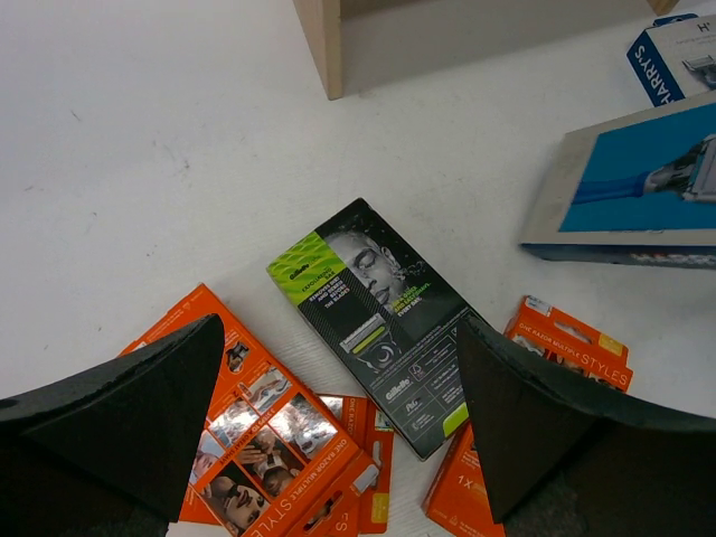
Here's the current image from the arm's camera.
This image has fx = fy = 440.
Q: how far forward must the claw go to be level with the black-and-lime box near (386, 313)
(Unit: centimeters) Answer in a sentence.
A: Along the tool axis, the black-and-lime box near (386, 313) sits beyond the tool tip by 9.7 cm.
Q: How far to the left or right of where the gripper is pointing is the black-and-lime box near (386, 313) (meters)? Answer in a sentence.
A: The sideways correction needed to align the end effector with the black-and-lime box near (386, 313) is 0.026 m right.
